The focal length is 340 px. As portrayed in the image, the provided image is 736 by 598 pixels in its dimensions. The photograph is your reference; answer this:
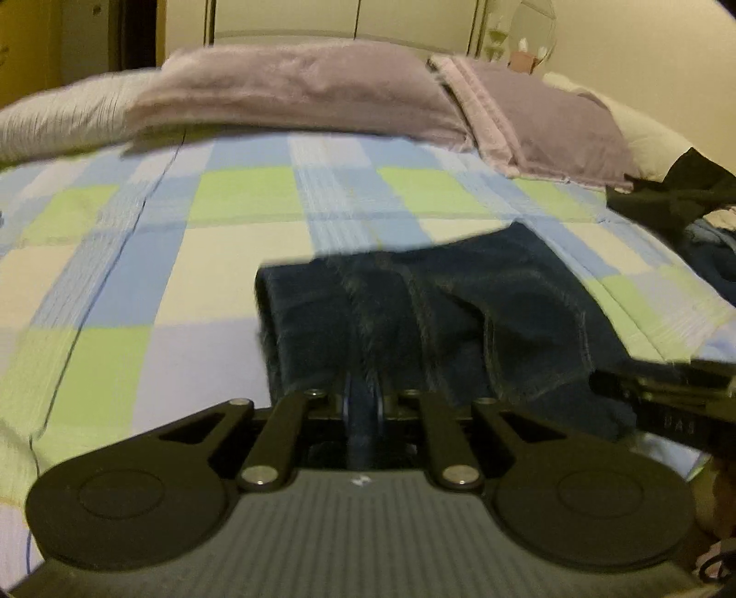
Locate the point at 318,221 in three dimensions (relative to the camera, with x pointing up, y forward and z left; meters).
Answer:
(0.094, 0.411, 0.055)

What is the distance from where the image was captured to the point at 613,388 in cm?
17.5

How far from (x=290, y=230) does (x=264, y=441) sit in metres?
0.34

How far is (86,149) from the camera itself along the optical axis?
21.39 inches

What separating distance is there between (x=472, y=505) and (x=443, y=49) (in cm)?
255.5

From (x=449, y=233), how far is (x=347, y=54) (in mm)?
566

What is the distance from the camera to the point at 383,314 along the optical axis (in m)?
0.20

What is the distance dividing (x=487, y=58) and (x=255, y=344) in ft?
7.93

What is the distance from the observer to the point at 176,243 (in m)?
0.34

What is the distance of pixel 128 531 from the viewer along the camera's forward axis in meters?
0.04

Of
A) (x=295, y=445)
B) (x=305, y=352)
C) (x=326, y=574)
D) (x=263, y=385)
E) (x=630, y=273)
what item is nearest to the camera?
(x=326, y=574)

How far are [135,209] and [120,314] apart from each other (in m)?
0.22

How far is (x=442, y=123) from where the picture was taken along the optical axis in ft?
2.31

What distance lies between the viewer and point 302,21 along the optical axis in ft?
5.09

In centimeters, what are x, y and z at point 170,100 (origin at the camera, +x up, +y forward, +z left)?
(38.1, 50.6, 37.3)

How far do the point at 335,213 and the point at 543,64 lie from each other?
1.92 metres

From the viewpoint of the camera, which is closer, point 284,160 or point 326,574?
point 326,574

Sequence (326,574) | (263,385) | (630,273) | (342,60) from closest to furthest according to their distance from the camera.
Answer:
(326,574), (263,385), (630,273), (342,60)

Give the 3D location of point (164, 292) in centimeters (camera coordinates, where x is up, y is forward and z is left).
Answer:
(0.5, 28.1, 18.4)

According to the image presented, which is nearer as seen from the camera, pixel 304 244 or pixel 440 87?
pixel 304 244

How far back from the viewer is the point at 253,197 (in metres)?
0.44

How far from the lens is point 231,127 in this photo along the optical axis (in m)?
0.65

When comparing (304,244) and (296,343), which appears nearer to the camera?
(296,343)
